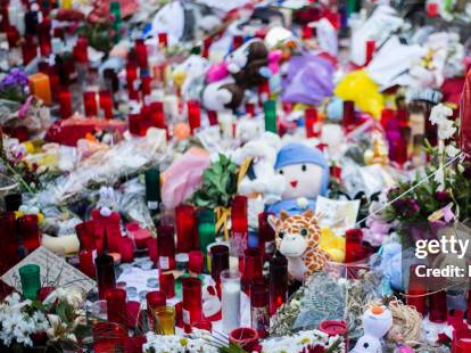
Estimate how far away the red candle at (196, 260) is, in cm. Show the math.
Endpoints: (196, 249), (196, 274)
True size ≈ 8.0 cm
Size in the image = 274 − 249 = 25 px
Focal length ≈ 820 px
Distance from the camera = focal length × true size ÷ size in the image = 820 × 8.0 ÷ 25 = 262.4 cm
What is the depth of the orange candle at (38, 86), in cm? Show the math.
Endpoints: (41, 72), (45, 104)
True size ≈ 16.3 cm
Size in the image = √((45 − 41)² + (104 − 72)²) = 32 px
Distance from the camera = focal length × true size ÷ size in the image = 820 × 16.3 ÷ 32 = 417.7 cm
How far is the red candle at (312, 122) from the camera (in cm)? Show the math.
Endpoints: (311, 106), (311, 137)
True size ≈ 14.1 cm
Size in the image = 137 − 106 = 31 px
Distance from the camera = focal length × true size ÷ size in the image = 820 × 14.1 ÷ 31 = 373.0 cm
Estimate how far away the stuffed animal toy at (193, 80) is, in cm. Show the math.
Endpoints: (192, 54), (192, 99)
True size ≈ 23.3 cm
Size in the image = 99 − 54 = 45 px
Distance from the camera = focal length × true size ÷ size in the image = 820 × 23.3 ÷ 45 = 424.6 cm
